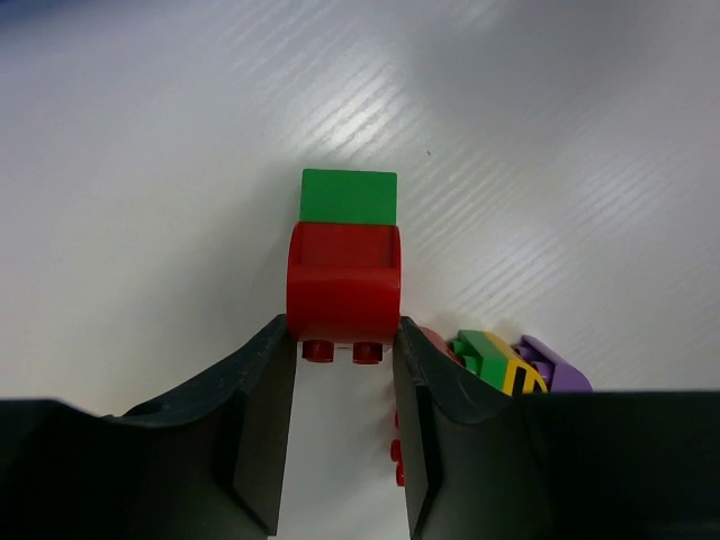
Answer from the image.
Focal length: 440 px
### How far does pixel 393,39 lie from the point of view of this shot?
~16.6 centimetres

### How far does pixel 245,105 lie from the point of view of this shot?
~16.7 centimetres

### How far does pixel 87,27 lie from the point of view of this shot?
~15.8 centimetres

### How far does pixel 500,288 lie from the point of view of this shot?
~18.9 centimetres

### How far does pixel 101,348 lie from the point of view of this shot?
~18.2 centimetres

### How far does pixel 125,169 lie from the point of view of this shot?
~16.9 centimetres

